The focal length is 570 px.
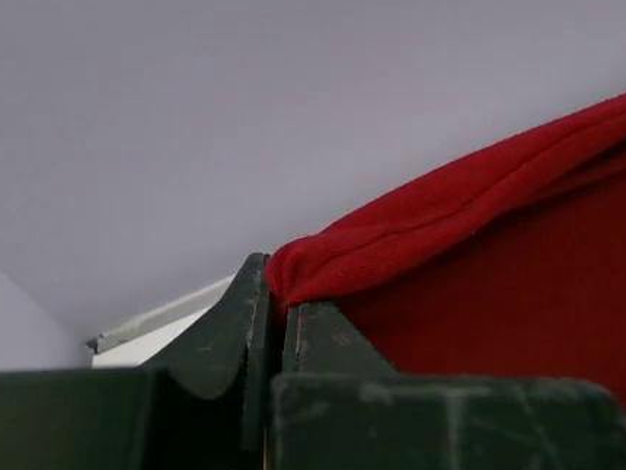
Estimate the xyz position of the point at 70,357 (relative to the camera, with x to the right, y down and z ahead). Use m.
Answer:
(-0.305, 0.153, 0.722)

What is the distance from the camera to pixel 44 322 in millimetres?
696

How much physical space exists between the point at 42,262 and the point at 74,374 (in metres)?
0.70

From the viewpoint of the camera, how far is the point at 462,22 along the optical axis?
59.3 cm

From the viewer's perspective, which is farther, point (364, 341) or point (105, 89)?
point (105, 89)

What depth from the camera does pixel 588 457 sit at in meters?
0.03

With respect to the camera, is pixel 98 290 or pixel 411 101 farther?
pixel 98 290

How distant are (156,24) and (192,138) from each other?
0.424ft

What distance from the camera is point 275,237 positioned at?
728 millimetres

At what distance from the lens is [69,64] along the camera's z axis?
1.724 feet

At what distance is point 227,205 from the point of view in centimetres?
67.7

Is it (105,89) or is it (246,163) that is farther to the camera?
(246,163)

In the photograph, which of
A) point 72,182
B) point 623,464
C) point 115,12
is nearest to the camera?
point 623,464

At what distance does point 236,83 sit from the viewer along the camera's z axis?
22.75 inches

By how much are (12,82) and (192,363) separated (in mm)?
540

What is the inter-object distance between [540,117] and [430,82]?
16.9 cm

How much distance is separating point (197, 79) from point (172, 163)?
103mm

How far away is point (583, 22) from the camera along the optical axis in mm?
626

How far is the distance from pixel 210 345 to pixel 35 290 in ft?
2.24

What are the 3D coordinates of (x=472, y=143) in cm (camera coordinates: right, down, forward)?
(19.8, -11.4, 70.2)

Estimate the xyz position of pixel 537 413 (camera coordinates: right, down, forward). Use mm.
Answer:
(13, 10, 32)

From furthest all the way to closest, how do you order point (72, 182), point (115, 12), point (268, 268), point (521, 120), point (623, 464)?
1. point (521, 120)
2. point (72, 182)
3. point (115, 12)
4. point (268, 268)
5. point (623, 464)

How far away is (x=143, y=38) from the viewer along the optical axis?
1.725ft
